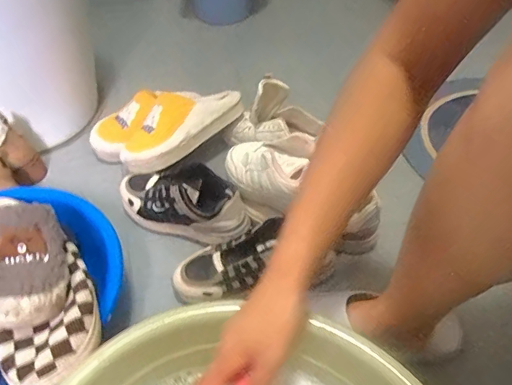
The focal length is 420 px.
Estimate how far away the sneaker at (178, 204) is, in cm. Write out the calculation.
Edges: (122, 204), (244, 204)
Actual span across the line of sight ≈ 20.6 cm
Apparent span = 244 - 122 = 122 px
Depth = focal length × actual span / apparent span = 420 × 20.6 / 122 = 70.9 cm
